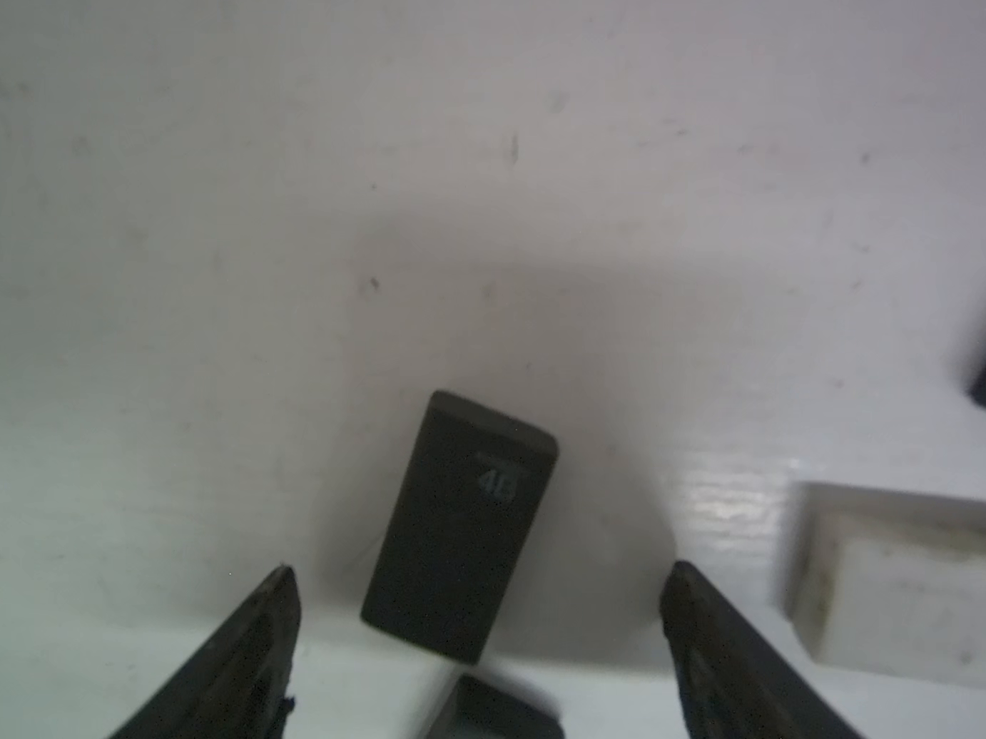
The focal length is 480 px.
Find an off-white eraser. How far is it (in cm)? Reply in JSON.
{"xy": [973, 608], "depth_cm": 8.0}
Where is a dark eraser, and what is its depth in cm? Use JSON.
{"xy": [479, 471], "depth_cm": 8.5}
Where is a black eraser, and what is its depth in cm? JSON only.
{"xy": [484, 721], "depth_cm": 9.5}
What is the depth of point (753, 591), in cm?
9.3
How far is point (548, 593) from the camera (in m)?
0.10
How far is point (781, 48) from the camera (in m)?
0.07
